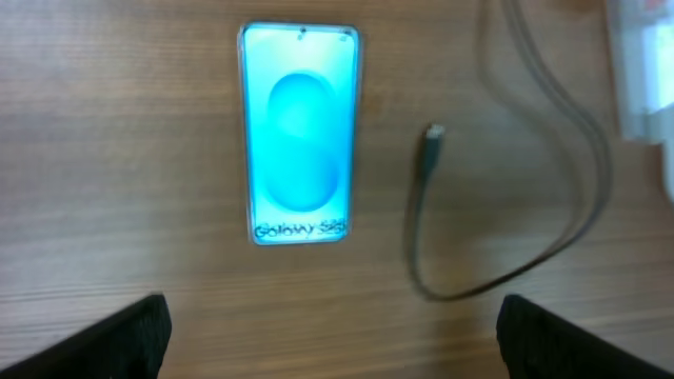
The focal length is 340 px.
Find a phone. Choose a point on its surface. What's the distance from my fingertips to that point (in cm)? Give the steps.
Where the fingertips would meet: pixel (334, 311), depth ≈ 9.5 cm
Phone: pixel (298, 57), depth ≈ 20.4 cm
Ahead = object depth - fingertip depth = 20.4 - 9.5 = 10.9 cm
Right of the fingertips ≈ -2.2 cm
Down from the fingertips ≈ -11.3 cm
Total distance = √(ahead² + right² + down²) = √(10.9² + (-2.2)² + (-11.3)²) = 15.9 cm
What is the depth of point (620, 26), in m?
0.23
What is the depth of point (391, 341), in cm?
32.6
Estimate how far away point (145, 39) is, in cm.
19.3
